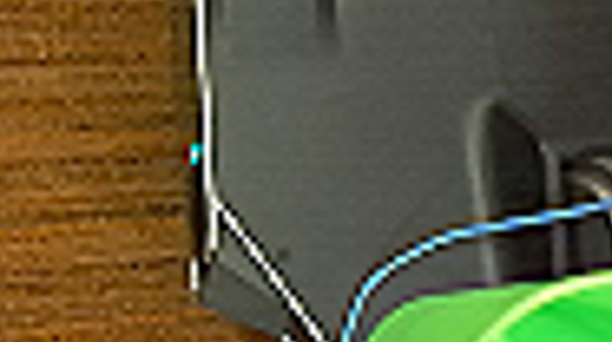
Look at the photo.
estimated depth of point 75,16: 713 mm
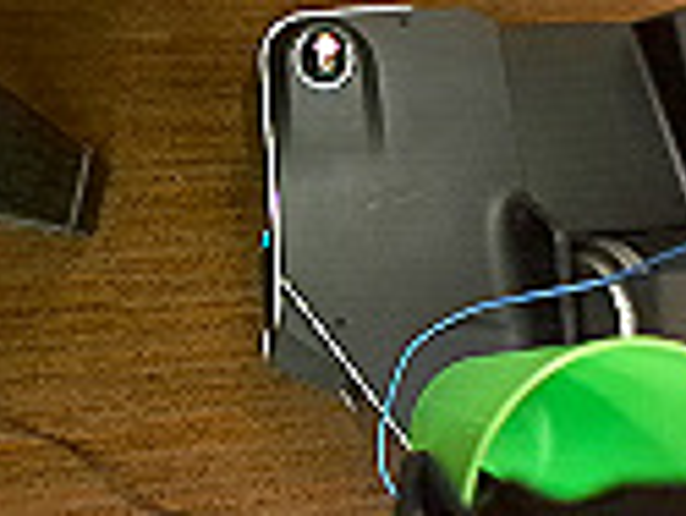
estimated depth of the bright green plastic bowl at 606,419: 166 mm
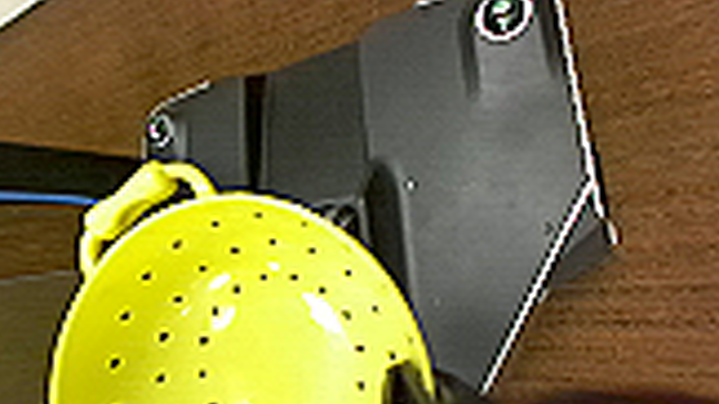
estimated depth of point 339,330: 144 mm
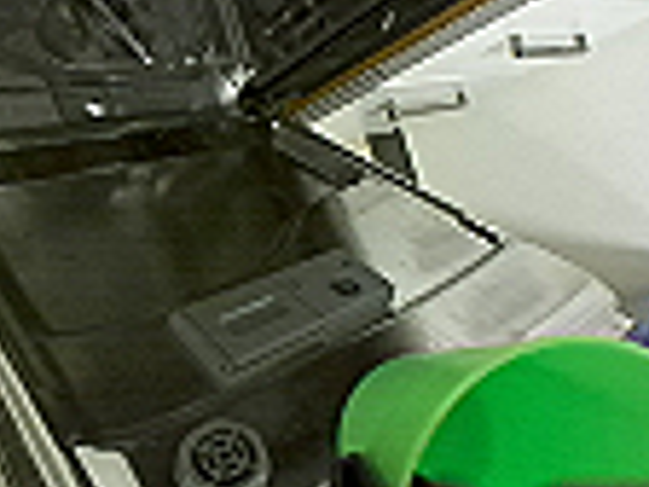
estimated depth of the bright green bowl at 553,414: 179 mm
